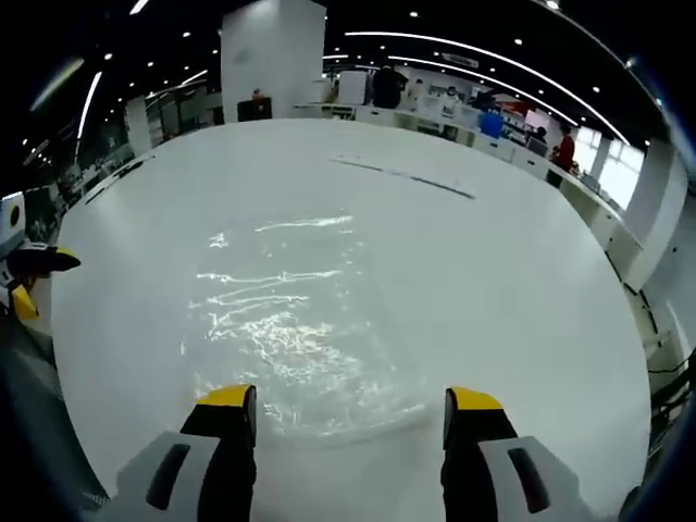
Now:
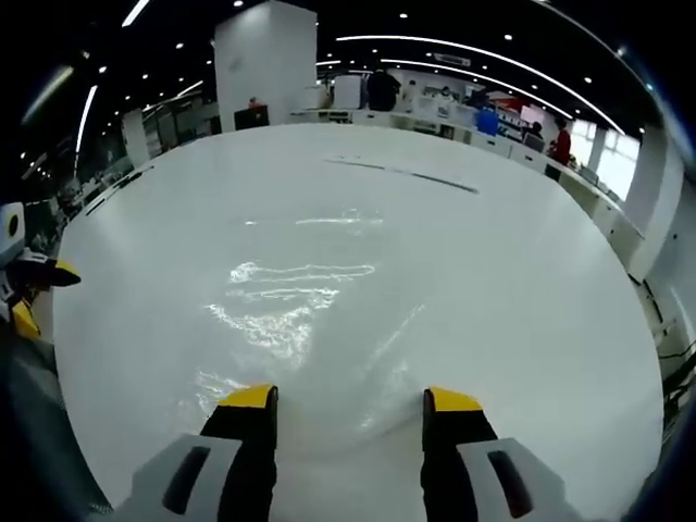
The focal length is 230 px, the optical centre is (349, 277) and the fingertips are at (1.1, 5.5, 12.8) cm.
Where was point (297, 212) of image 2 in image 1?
[296, 211]
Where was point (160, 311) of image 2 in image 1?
[160, 305]
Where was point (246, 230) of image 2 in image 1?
[244, 227]
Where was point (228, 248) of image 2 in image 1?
[227, 244]
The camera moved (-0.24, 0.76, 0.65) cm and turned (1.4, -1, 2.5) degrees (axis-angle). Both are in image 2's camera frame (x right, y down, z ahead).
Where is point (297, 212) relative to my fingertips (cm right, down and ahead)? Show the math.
Match in image 1: (296, 211)
Lens distortion: small
Corrected for the turn = (296, 211) rotated by (-1.4, 1, -2.5) degrees = (298, 220)
Shift in y = 220 − 212 = 8 px, too small to triangulate
Depth ≈ 26.2 cm
Right of the camera ≈ -6.2 cm
Down from the camera ≈ -7.8 cm
Offset = (right, down, depth) − fingertips = (-6.2, -7.8, 26.2) − (1.1, 5.5, 12.8) = (-7.3, -13.3, 13.4) cm
Is that point where the fingertips would close? no
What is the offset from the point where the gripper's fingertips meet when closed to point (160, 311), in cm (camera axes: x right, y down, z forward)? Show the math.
Match in image 1: (160, 305)
Lens distortion: too large to triangulate
Depth ≈ 15.4 cm
Right of the camera ≈ -17.1 cm
Down from the camera ≈ 3.1 cm
Offset = (right, down, depth) − fingertips = (-17.1, 3.1, 15.4) − (1.1, 5.5, 12.8) = (-18.2, -2.4, 2.6) cm
Is that point where the fingertips would close? no
